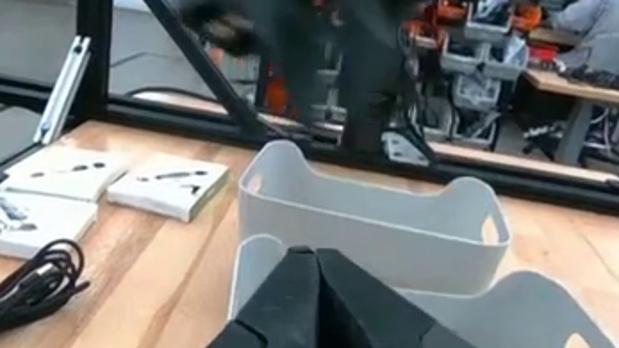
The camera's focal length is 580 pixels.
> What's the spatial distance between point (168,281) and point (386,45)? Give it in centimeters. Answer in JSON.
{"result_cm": 26.1}
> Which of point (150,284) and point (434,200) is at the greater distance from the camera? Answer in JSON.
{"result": "point (434,200)"}
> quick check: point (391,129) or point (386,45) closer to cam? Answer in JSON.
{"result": "point (386,45)"}
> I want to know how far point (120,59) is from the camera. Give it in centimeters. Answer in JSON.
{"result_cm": 340.8}
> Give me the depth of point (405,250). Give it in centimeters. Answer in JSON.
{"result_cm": 38.1}
